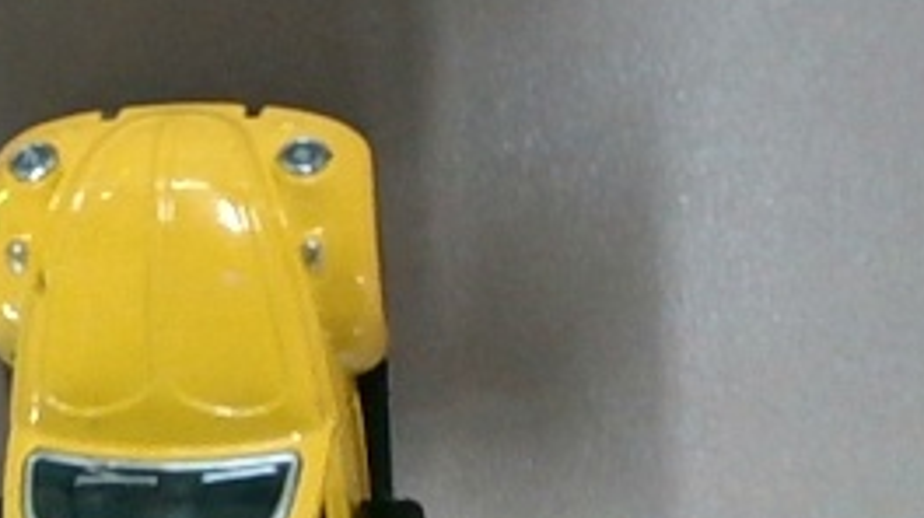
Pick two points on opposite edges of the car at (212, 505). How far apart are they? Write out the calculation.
Physical size ≈ 3.5 cm
Opposite edges: (5, 505), (358, 505)
Size in pixels = 358 - 5 = 353 px
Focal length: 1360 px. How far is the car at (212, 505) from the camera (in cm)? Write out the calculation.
Depth = focal length * physical size / size in pixels = 1360 * 3.5 / 353 = 13.5 cm
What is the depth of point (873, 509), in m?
0.172
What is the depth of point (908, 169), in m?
0.165
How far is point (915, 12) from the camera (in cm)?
16.2
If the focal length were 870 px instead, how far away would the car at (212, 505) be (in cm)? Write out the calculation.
Depth = focal length * physical size / size in pixels = 870 * 3.5 / 353 = 8.6 cm
